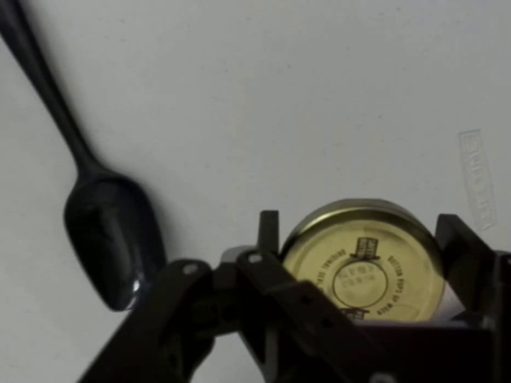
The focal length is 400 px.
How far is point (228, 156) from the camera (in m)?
0.263
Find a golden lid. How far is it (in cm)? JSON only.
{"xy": [360, 248], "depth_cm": 14.8}
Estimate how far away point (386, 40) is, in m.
0.261
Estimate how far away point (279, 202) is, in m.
0.274
